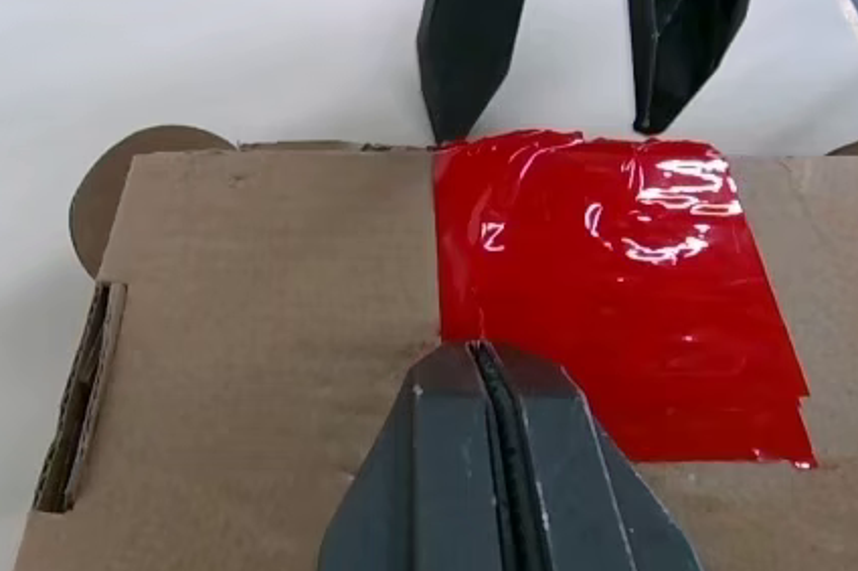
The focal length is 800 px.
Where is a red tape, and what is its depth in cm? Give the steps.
Location: (599, 256)
Endpoints: (440, 298), (774, 298)
Apparent size = 774 - 440 = 334 px
True size ~ 4.7 cm
Depth = focal length * true size / apparent size = 800 * 4.7 / 334 = 11.3 cm
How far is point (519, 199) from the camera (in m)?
0.121
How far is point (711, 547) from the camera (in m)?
0.091
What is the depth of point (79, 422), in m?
0.102
